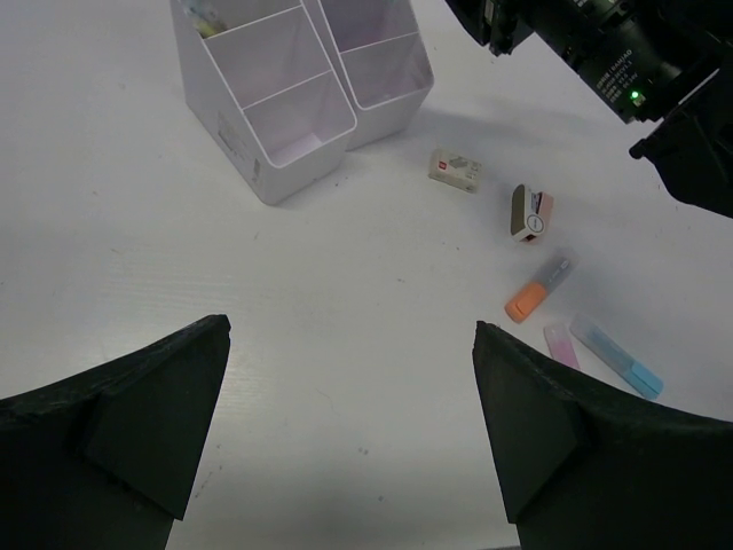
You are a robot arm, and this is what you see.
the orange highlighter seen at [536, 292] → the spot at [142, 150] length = 16.0 inches.
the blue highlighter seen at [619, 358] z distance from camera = 18.6 inches.
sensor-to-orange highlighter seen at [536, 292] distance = 18.2 inches.
